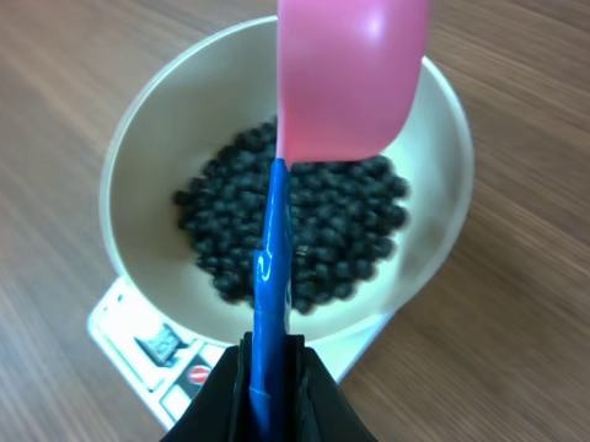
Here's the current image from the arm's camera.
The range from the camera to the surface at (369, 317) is 15cm.
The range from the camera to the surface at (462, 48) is 30cm.
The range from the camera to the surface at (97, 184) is 32cm.
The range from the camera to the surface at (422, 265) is 16cm.
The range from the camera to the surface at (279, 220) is 9cm.
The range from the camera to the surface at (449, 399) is 22cm.
